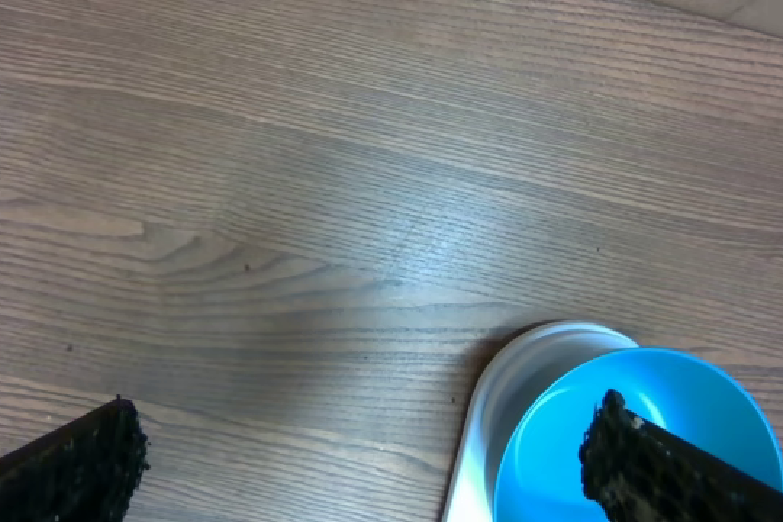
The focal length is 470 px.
[request] Along the gripper's forward direction, how far do the fingertips have left to the bowl at (x=680, y=392)? Round it.
[reply] About 6 in.
[request] how far left-right is the bowl at (x=680, y=392) relative to the hand
Round it.
[reply] Right by 8 in.
